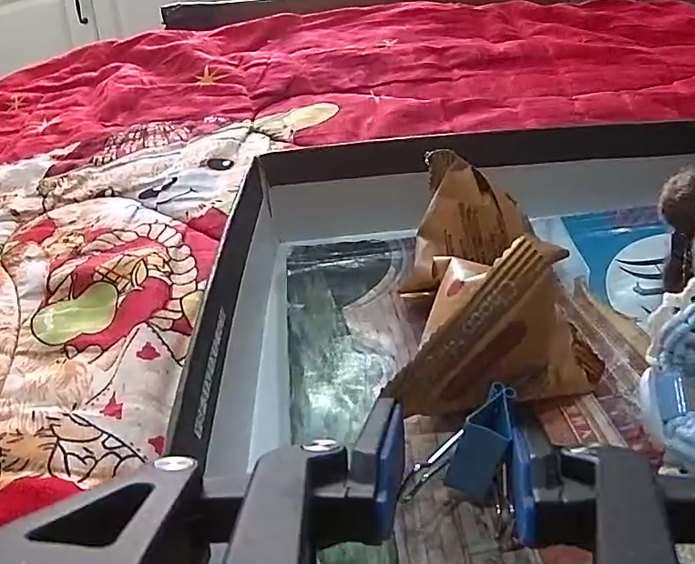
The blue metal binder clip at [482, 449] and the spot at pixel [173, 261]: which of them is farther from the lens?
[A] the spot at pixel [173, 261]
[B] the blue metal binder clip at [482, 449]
A

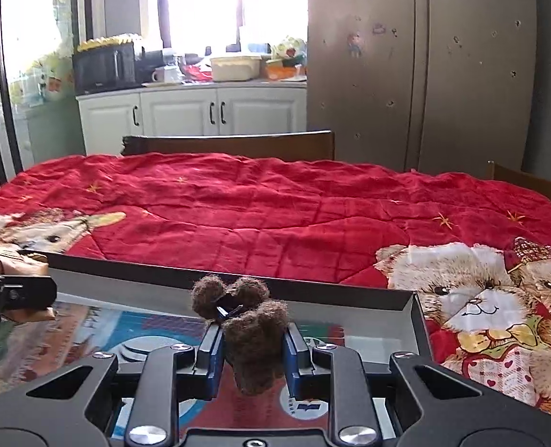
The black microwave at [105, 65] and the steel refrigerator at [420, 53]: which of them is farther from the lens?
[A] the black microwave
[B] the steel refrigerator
A

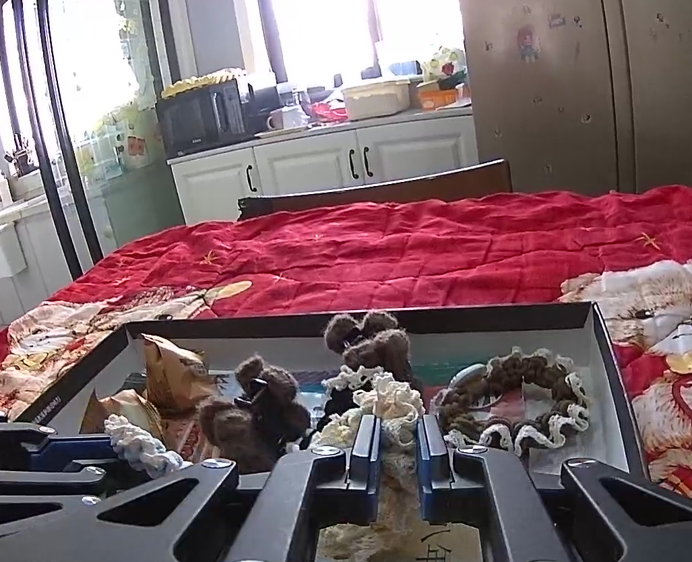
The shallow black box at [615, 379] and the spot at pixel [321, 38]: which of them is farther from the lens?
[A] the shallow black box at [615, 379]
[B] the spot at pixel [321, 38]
B

